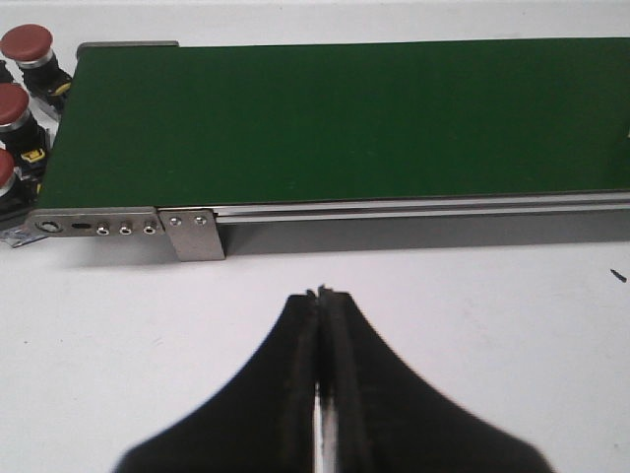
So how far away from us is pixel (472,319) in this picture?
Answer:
Somewhere near 34.4 cm.
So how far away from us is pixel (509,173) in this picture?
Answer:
Somewhere near 32.2 cm.
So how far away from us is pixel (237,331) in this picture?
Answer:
Somewhere near 33.6 cm.
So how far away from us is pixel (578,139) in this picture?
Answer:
Somewhere near 33.8 cm.
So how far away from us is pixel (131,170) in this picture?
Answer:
Somewhere near 31.7 cm.
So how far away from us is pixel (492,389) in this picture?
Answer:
Somewhere near 31.9 cm.
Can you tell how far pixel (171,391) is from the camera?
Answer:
Roughly 31.4 cm.
